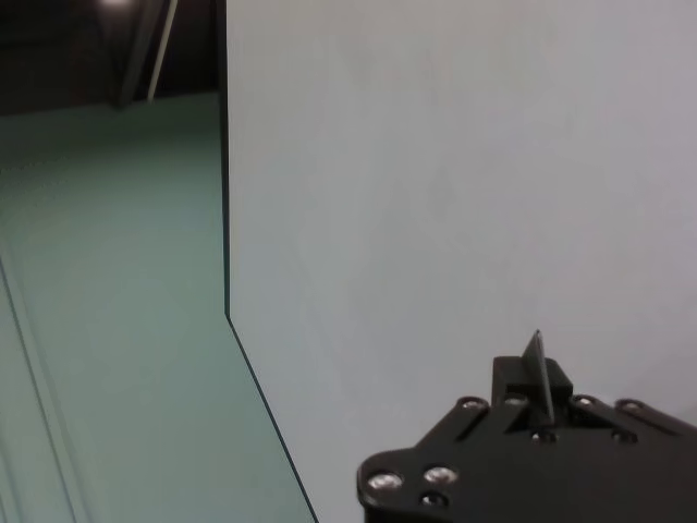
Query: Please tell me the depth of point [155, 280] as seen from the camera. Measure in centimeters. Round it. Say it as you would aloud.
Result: One hundred seventy-seven centimetres
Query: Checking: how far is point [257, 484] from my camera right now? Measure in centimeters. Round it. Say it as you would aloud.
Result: One hundred fifty-six centimetres
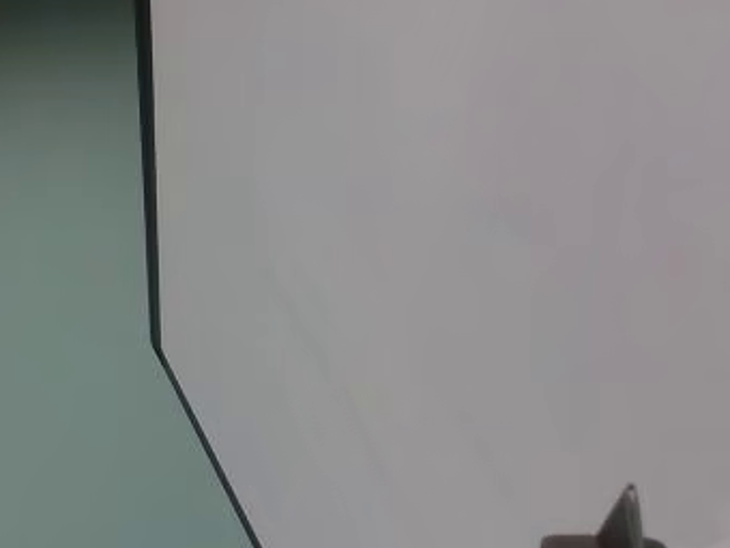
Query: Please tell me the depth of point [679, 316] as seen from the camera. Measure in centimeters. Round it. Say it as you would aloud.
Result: Thirty-one centimetres
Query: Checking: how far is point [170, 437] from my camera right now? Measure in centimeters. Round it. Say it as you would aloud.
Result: One hundred fifty-four centimetres
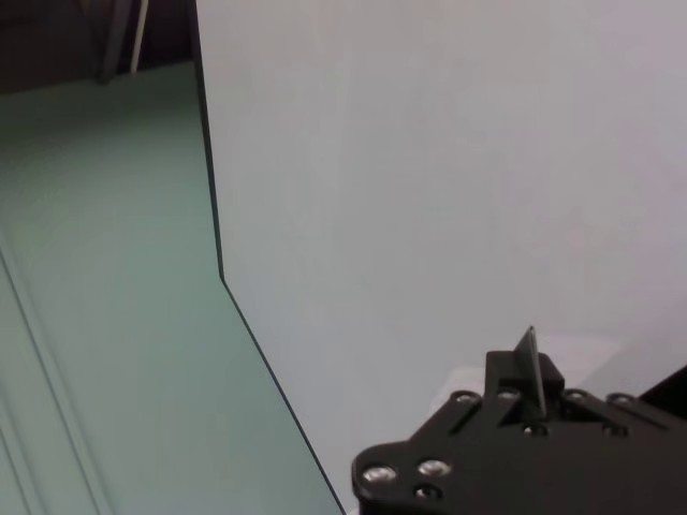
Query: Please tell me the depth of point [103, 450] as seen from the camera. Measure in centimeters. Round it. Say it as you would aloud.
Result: One hundred forty-nine centimetres
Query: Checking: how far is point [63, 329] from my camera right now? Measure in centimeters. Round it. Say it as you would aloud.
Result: One hundred sixty centimetres
